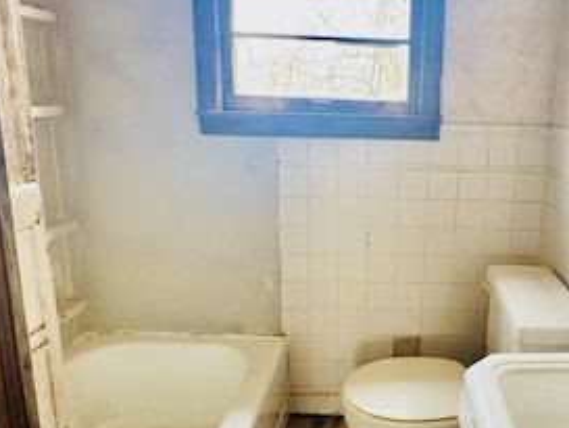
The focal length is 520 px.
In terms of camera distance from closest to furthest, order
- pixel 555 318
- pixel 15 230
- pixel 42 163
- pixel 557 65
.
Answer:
pixel 15 230, pixel 555 318, pixel 557 65, pixel 42 163

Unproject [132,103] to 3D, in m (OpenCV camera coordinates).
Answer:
(-0.49, -0.38, 1.97)

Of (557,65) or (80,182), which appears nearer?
(557,65)

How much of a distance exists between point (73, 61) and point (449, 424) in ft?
5.60

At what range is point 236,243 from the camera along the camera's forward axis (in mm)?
2021

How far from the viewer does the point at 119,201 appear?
207cm

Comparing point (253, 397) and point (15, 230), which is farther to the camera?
point (253, 397)

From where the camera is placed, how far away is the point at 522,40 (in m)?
1.65

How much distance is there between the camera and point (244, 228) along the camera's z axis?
1999mm

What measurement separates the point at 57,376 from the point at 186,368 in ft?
4.58

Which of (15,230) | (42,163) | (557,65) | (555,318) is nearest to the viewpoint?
(15,230)

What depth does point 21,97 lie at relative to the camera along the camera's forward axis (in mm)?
655

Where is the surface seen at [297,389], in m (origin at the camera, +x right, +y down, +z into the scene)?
(0.08, 0.69, 2.09)

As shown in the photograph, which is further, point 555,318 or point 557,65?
point 557,65

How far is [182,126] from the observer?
1.96 metres

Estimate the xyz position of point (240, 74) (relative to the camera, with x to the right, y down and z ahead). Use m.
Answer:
(-0.12, -0.49, 1.91)

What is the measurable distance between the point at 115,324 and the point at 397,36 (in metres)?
1.51

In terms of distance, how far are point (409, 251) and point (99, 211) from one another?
3.73 ft

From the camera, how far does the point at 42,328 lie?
68 centimetres

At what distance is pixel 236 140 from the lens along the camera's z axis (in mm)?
1925

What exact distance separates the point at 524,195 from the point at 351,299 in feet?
2.47

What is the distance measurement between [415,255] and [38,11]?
1423 mm

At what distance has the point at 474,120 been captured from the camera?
1.73 metres
